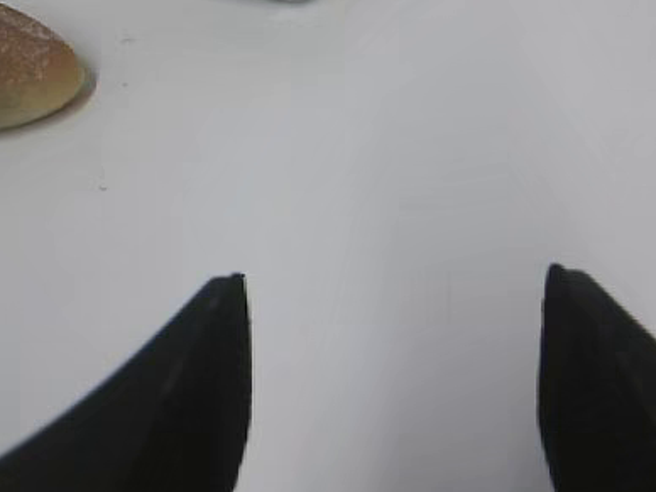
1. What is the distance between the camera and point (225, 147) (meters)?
0.416 meters, roughly.
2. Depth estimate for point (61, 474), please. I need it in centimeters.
Roughly 7.7 centimeters from the viewpoint.
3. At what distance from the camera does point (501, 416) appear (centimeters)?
Roughly 33.9 centimeters.
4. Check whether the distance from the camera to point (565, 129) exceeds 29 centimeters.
Yes.
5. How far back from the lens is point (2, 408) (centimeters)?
Close to 36.0 centimeters.
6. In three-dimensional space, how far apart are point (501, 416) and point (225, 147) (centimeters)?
Approximately 18.5 centimeters.
